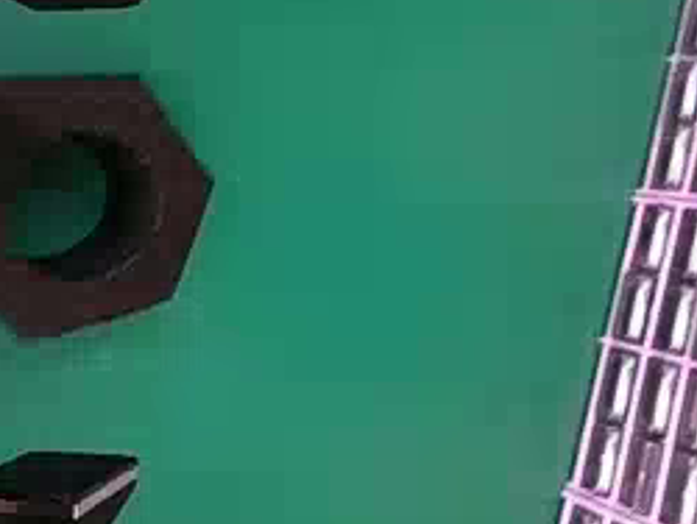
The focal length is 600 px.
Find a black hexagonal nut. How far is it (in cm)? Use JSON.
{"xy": [4, 121], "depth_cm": 18.2}
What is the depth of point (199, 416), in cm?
30.0
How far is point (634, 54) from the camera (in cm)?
63.4
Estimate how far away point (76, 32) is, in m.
0.238
